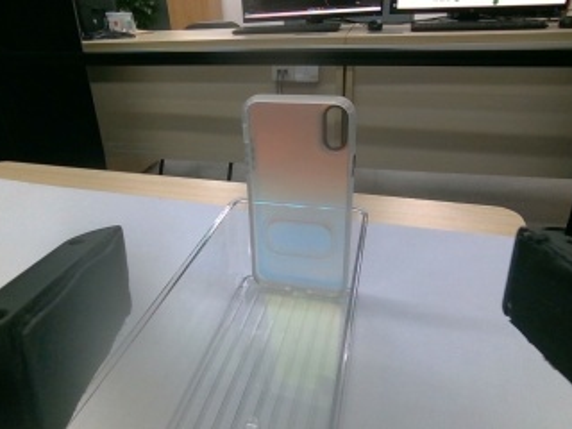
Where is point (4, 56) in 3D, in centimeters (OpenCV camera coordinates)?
(-81.2, -45.6, 109.4)

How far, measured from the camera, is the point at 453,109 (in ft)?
4.420

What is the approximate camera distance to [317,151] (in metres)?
0.253

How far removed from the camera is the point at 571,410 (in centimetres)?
21.4

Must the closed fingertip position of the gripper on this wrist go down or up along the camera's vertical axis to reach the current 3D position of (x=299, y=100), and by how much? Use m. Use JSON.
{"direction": "up", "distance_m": 0.079}

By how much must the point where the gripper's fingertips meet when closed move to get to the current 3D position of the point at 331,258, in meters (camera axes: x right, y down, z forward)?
(0.027, 0.024, 0.177)

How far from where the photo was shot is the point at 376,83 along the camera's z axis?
1.351 m

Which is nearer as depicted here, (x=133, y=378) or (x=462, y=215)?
(x=133, y=378)

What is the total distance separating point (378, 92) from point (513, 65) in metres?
0.512

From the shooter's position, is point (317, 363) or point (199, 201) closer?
point (317, 363)

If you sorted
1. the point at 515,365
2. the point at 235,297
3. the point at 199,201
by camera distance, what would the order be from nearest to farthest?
the point at 515,365, the point at 235,297, the point at 199,201

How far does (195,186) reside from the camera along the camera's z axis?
1.720 ft

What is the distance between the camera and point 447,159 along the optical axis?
4.743 ft

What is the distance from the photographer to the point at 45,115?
119.3 centimetres

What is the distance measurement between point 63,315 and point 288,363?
20.0 cm

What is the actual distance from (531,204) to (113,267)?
201.5 centimetres

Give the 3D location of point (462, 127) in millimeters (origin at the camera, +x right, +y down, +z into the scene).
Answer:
(620, -306, 1374)

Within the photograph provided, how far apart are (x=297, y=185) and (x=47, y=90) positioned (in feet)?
4.017

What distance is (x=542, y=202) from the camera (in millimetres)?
1760

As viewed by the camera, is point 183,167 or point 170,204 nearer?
point 170,204

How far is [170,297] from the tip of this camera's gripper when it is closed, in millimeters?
119

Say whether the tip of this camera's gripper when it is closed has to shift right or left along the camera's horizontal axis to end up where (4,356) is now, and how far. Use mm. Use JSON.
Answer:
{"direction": "left", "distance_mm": 47}

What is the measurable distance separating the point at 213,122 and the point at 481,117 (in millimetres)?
978

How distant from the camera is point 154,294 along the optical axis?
1.009 ft

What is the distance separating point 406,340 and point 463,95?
1.273 meters

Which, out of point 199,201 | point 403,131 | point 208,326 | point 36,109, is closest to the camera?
point 208,326

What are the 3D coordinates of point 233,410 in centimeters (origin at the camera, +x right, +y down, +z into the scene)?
(-3.0, 11.1, 21.9)
